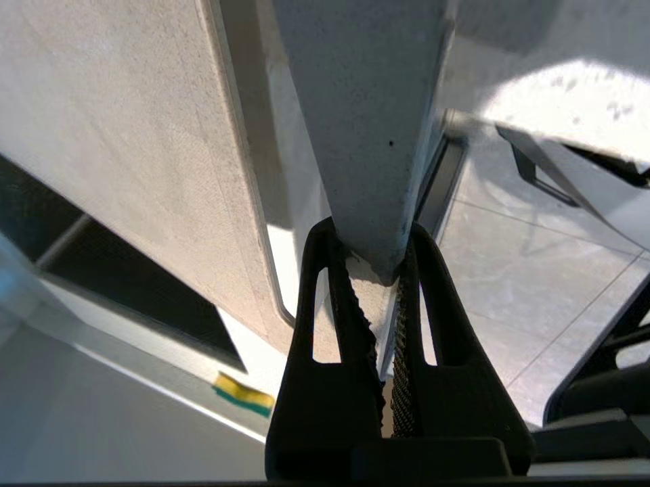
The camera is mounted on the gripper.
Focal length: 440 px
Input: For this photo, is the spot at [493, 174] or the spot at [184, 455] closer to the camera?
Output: the spot at [184, 455]
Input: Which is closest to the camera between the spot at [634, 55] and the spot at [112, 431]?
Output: the spot at [634, 55]
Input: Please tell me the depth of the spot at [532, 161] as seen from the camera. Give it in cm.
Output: 94 cm
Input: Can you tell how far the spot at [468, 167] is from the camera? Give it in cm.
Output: 135 cm
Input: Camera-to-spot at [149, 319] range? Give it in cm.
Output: 68 cm
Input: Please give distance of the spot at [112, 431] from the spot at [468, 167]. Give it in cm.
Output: 116 cm
